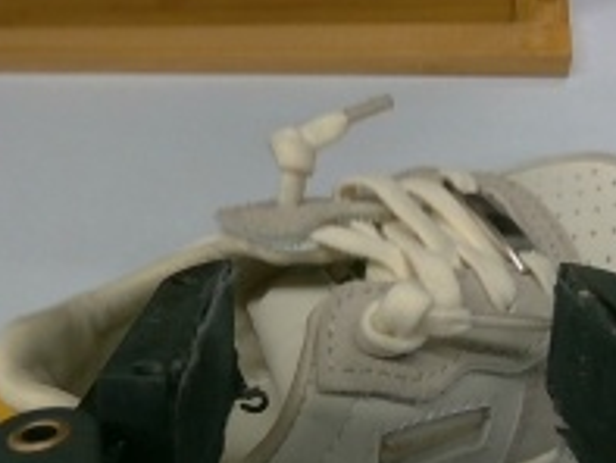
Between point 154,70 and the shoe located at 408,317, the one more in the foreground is the shoe located at 408,317.
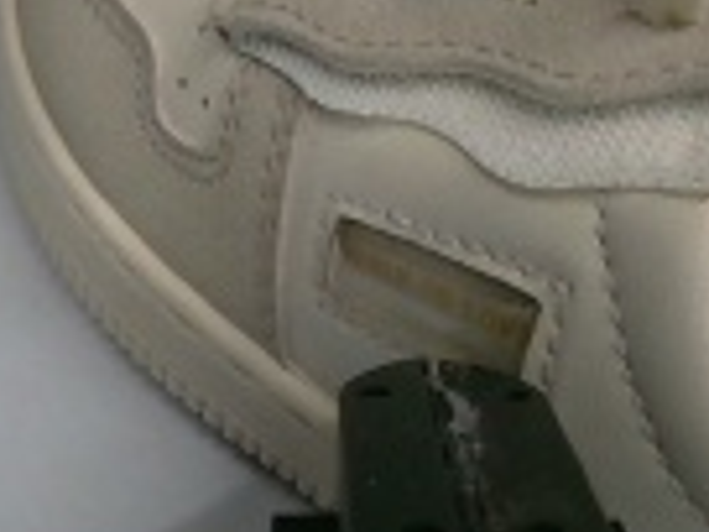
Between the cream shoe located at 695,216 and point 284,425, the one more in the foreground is the cream shoe located at 695,216.
